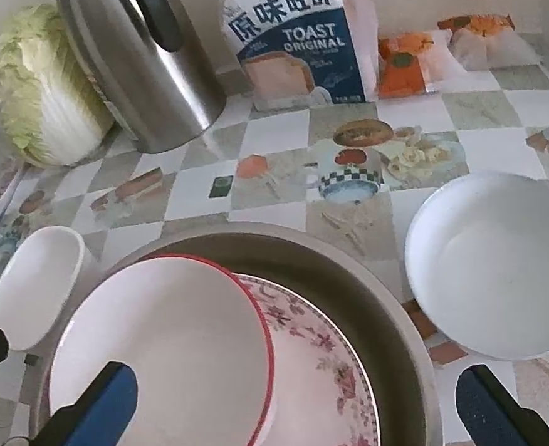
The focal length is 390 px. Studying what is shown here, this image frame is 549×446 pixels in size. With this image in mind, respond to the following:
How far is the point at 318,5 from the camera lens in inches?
11.11

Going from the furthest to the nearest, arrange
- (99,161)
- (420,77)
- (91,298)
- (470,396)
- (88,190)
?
(99,161) → (88,190) → (420,77) → (91,298) → (470,396)

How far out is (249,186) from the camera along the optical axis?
336 mm

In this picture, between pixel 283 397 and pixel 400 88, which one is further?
pixel 400 88

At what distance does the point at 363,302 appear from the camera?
182mm

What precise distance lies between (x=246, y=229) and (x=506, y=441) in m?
0.177

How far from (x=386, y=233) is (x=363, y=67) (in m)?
0.164

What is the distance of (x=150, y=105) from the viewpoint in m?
0.377

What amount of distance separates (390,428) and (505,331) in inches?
3.51

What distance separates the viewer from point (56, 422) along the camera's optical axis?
71 mm

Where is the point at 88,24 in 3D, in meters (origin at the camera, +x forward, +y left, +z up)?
(0.309, 0.183, 0.196)

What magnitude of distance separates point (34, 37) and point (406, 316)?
0.440 metres

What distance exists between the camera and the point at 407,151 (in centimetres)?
30.6

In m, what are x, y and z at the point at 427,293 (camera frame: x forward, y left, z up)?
(0.188, -0.080, -0.036)

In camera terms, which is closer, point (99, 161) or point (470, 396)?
point (470, 396)

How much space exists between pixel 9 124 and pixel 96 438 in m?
0.441

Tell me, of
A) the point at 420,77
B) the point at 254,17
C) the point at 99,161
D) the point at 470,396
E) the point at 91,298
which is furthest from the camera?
the point at 99,161

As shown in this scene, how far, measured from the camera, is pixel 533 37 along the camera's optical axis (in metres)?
0.360

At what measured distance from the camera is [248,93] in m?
0.438

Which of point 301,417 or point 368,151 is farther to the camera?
point 368,151

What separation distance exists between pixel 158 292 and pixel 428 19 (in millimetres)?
449

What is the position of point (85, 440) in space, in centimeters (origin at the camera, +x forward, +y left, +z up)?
(7.2, 4.5, -5.0)

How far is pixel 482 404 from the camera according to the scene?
8.2 centimetres
